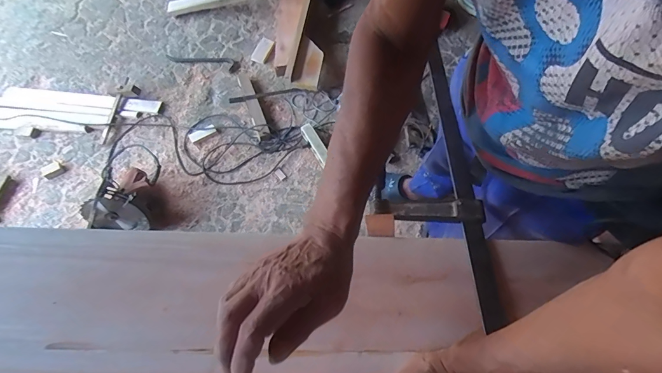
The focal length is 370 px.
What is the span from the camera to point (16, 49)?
1.552 m

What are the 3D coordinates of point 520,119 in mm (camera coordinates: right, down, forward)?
(171, -61, 329)

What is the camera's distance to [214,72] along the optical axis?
5.041 ft

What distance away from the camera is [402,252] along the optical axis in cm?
50.3

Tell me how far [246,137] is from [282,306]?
3.823ft

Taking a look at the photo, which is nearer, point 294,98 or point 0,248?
point 0,248

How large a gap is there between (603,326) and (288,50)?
146.3 centimetres

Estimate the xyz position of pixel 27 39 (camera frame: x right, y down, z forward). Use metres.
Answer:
(-1.290, -0.624, 1.554)

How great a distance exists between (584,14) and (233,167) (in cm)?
126.1

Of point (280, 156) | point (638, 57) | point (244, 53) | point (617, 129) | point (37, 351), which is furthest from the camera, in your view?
point (244, 53)

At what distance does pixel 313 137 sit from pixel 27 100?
111.1 centimetres

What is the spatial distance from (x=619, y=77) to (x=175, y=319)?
0.473 meters

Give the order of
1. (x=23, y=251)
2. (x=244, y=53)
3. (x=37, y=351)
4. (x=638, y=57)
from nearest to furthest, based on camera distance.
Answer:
1. (x=638, y=57)
2. (x=37, y=351)
3. (x=23, y=251)
4. (x=244, y=53)

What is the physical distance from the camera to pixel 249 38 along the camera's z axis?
1633mm

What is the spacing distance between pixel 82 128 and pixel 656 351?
1657 millimetres

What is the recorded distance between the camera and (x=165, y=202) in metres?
1.271

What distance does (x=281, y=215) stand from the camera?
4.192 feet

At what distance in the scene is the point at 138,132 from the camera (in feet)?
4.547

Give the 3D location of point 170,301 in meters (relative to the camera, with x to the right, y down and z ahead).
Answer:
(-0.196, 0.140, 0.450)

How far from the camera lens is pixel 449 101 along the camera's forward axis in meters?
0.640

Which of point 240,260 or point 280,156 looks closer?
point 240,260

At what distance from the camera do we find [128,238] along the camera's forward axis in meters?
0.481

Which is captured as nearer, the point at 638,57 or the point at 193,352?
the point at 638,57
